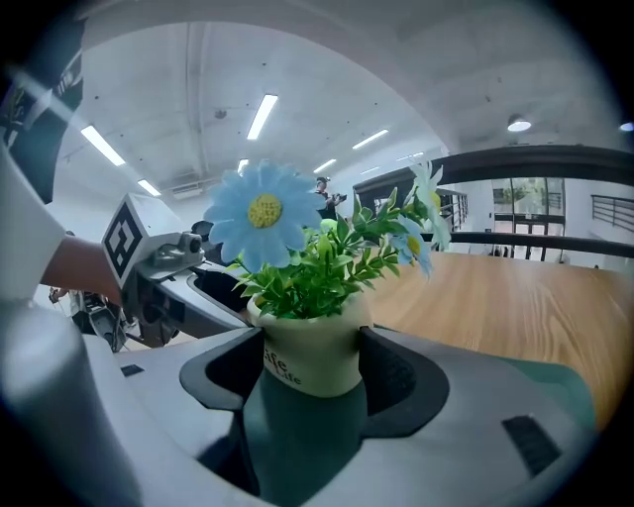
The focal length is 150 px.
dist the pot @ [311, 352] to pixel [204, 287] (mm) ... 150
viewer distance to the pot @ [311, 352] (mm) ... 95
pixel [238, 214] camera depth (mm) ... 89
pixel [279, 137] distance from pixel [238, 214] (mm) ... 4995
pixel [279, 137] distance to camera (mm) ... 3638
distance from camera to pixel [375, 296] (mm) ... 239
